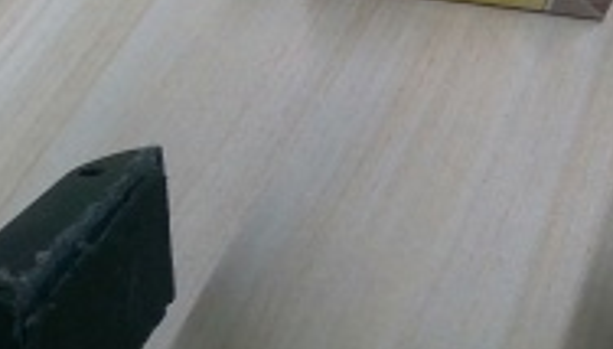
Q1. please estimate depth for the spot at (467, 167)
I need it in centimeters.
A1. ~12.2 cm

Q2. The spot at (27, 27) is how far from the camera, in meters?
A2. ~0.139 m

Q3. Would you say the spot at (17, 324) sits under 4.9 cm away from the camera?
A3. no

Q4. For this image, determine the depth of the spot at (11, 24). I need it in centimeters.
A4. ~14.0 cm

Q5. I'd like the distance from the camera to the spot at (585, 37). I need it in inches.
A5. ~5.1 in

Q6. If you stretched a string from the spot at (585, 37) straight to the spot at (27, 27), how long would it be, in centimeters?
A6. ~10.6 cm

